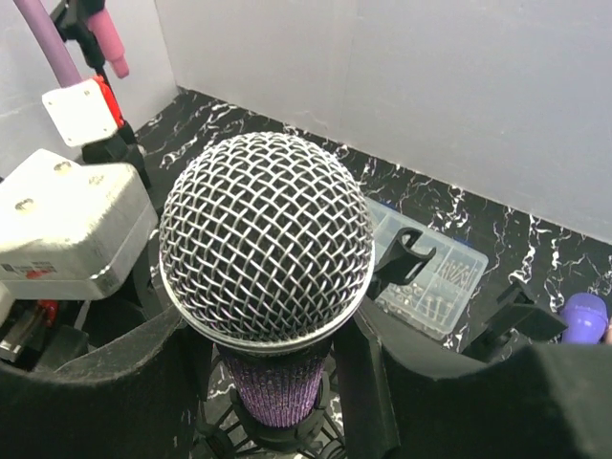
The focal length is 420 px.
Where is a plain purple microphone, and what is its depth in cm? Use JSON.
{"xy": [584, 313], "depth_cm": 50.7}
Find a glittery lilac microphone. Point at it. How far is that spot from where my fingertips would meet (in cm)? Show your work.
Where the fingertips would meet: pixel (274, 287), depth ≈ 14.9 cm
Glittery lilac microphone: pixel (266, 249), depth ≈ 8.2 cm
Forward = object depth − fingertip depth = 8.2 − 14.9 = -6.7 cm
Right of the fingertips ≈ -0.1 cm
Down from the fingertips ≈ -1.6 cm
Total distance = √(forward² + right² + down²) = √((-6.7)² + (-0.1)² + (-1.6)²) = 6.9 cm
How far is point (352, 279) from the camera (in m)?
0.092
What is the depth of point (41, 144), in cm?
71.4
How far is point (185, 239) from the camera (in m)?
0.087
